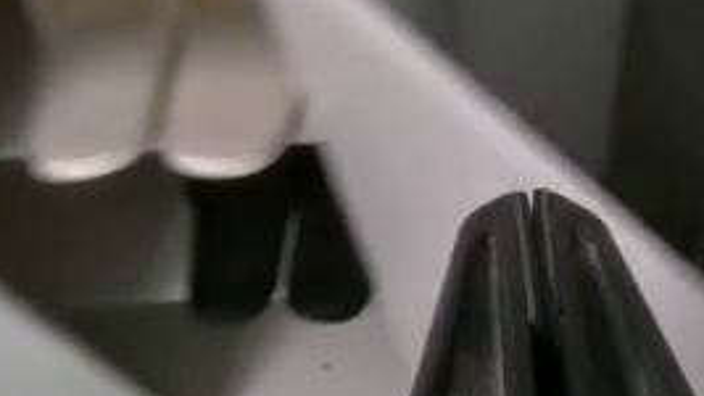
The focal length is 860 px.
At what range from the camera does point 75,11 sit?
1.997 ft

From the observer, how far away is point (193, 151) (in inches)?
21.30

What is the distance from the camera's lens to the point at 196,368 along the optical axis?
0.98 meters

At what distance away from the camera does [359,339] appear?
94.5 cm

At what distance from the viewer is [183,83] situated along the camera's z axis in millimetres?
564

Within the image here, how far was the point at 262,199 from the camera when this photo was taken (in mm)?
769

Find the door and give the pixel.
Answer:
[425,112]

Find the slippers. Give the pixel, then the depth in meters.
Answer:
(146, 62), 0.576 meters

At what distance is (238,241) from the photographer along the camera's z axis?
2.479 ft
